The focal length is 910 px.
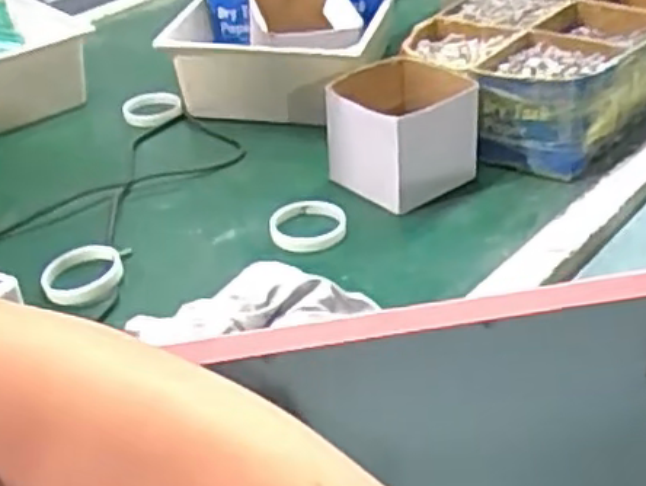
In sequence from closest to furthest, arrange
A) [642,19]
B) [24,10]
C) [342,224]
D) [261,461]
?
1. [261,461]
2. [342,224]
3. [642,19]
4. [24,10]

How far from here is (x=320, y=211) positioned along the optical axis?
1.020 m

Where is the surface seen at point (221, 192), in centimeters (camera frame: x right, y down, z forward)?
(-12.3, -6.0, 110.2)

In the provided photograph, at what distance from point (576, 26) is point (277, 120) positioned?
412 mm

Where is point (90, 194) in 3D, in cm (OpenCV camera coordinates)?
(-28.9, -6.0, 112.9)

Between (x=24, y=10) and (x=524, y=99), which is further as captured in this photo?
(x=24, y=10)

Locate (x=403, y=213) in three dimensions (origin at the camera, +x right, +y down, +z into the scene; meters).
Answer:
(0.091, -0.034, 1.039)

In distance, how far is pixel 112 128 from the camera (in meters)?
1.261

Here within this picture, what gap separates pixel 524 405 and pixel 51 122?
2.917 feet

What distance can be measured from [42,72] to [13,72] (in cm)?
3.8

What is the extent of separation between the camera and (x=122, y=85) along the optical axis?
1.493m

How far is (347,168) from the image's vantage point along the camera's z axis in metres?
1.067

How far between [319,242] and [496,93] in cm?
26.8

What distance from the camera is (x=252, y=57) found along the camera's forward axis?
47.21 inches

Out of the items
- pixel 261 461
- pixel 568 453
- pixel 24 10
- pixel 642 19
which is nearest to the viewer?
pixel 261 461

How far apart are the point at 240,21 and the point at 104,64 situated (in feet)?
1.014

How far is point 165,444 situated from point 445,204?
0.843m

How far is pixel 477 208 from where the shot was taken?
1.046 meters

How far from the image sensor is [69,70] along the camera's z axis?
1.262 meters

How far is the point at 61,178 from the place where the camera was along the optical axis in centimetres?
116.6

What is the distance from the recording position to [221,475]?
252mm

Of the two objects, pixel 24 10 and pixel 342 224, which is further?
pixel 24 10

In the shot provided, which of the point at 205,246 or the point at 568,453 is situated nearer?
the point at 568,453
